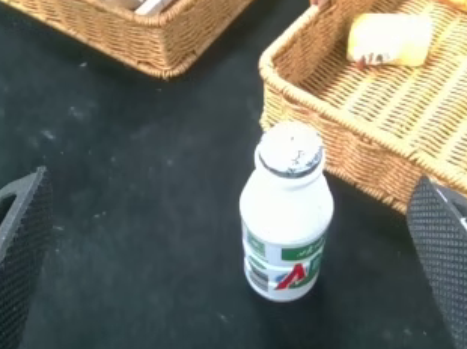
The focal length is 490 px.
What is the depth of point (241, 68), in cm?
45.4
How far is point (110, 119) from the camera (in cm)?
44.6
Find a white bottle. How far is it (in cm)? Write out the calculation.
Position in the image: (285, 196)
Edges: (240, 211), (332, 211)
Span in pixels = 332 - 240 = 92 px
Real span ≈ 4.9 cm
Distance = focal length · real span / span in pixels = 490 · 4.9 / 92 = 26.1 cm
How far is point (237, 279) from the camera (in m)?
0.355
